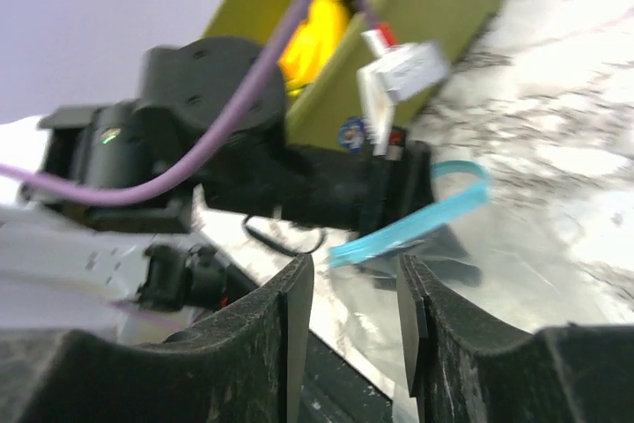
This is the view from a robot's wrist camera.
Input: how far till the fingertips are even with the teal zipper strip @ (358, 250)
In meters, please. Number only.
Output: 0.049
